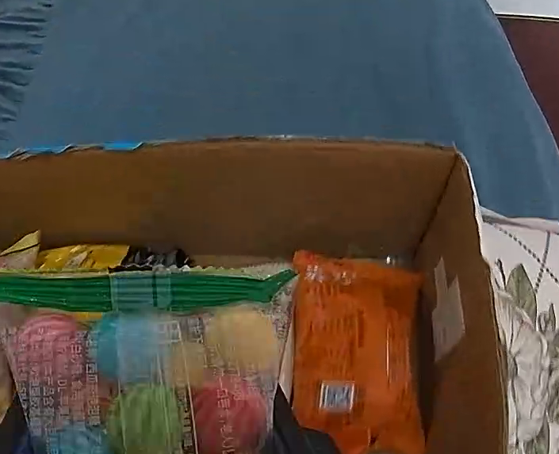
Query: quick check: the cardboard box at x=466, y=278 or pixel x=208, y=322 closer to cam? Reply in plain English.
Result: Pixel x=208, y=322.
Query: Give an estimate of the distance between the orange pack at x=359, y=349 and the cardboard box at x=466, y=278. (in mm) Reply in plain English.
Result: Straight line: 66 mm.
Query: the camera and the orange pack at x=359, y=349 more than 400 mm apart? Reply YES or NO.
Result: NO
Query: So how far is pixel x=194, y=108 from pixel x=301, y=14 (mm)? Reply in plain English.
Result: About 307 mm, straight-line.
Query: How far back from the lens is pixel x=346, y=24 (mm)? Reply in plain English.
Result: 895 mm or so.
